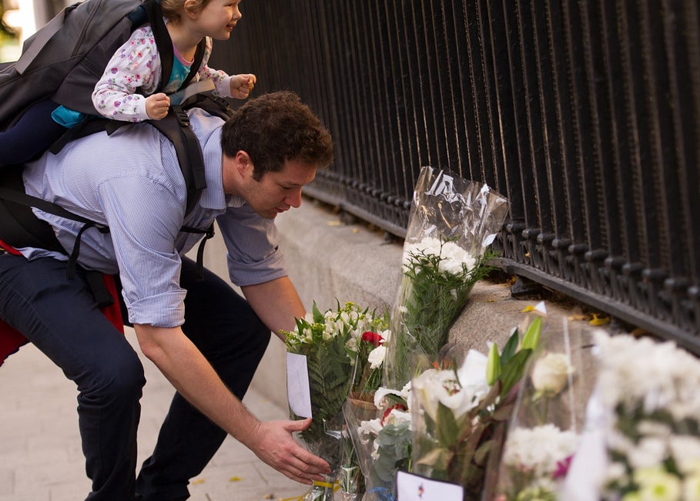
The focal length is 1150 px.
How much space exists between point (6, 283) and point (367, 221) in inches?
78.4

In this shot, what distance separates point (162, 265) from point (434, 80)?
1.36m

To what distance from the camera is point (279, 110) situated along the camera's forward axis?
11.6ft

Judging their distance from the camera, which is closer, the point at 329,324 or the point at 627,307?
the point at 627,307

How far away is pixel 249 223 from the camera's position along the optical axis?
4.12 meters

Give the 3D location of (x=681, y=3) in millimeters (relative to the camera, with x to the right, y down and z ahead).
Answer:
(744, -555, 2559)

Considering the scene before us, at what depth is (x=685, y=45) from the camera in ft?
8.43

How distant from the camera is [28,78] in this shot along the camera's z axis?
12.9 feet

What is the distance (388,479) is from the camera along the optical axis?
3201mm

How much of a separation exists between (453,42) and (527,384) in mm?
1825

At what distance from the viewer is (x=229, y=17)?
13.1 ft

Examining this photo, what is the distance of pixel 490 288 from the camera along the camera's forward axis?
3.82m

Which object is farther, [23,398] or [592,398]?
[23,398]

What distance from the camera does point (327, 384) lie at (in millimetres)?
3620

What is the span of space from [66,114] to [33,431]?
3.25 meters

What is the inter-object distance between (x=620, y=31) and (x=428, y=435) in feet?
3.65

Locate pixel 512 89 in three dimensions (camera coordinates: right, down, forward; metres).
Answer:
(0.51, -0.51, 3.59)

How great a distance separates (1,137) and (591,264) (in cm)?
199

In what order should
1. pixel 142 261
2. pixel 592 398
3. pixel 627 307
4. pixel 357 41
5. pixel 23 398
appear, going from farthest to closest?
pixel 23 398 > pixel 357 41 > pixel 142 261 > pixel 627 307 > pixel 592 398

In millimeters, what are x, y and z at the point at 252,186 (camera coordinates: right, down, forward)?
(-306, -201, 3644)

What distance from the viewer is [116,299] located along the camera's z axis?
4.06 meters

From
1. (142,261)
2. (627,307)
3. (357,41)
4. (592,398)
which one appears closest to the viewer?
(592,398)

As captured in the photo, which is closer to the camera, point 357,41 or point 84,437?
point 84,437
